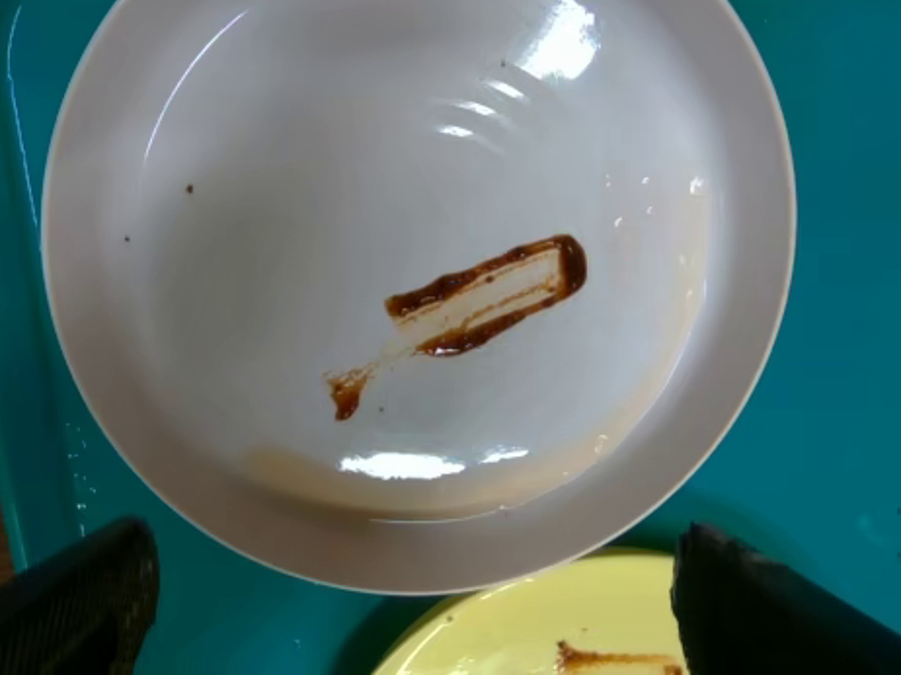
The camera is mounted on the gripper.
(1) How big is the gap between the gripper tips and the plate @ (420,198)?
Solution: Close to 0.097 m.
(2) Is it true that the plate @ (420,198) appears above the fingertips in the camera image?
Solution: Yes.
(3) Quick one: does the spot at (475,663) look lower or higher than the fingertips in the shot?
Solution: The spot at (475,663) is lower in the shot.
